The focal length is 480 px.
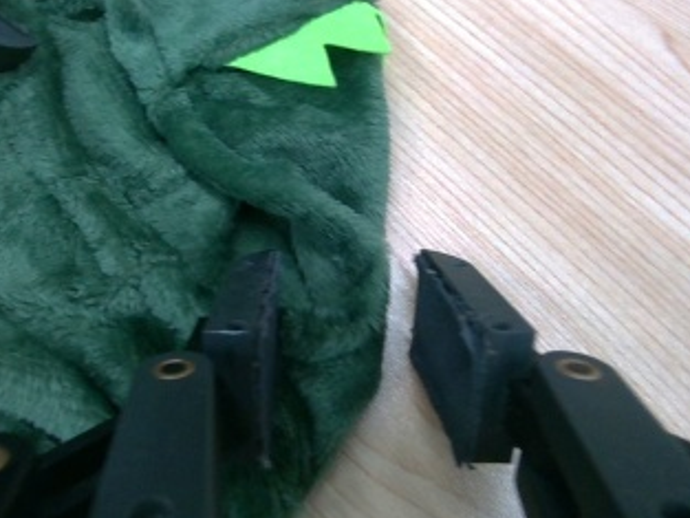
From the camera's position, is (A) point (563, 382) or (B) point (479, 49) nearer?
(A) point (563, 382)

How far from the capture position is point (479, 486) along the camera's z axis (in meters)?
0.103

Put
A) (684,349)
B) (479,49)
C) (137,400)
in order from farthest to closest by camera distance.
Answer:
(479,49), (684,349), (137,400)

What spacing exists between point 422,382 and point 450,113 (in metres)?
0.071

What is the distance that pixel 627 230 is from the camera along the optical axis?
0.120 m

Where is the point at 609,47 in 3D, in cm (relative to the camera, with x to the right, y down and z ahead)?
(7.2, -5.8, 13.6)

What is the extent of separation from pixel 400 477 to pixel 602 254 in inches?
2.76

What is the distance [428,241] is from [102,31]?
98 millimetres

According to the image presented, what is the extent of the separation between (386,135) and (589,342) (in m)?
0.065

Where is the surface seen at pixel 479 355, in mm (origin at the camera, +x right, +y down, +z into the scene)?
(20, 14, 72)

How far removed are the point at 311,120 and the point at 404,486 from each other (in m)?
0.080

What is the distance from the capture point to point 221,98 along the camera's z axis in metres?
0.105

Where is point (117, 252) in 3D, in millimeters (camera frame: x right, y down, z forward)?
(-43, -1, 88)

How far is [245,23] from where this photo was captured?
10.7 centimetres

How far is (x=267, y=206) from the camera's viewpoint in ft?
0.302

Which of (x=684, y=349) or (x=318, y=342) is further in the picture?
(x=684, y=349)

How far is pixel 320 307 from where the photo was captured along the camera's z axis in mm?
89

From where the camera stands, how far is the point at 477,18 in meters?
0.139

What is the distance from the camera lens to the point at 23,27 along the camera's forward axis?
11.2 cm

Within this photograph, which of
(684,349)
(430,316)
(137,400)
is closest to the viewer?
(137,400)

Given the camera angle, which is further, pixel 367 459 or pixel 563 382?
pixel 367 459

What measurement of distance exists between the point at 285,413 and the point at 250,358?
0.020 m

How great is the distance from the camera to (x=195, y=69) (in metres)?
0.106
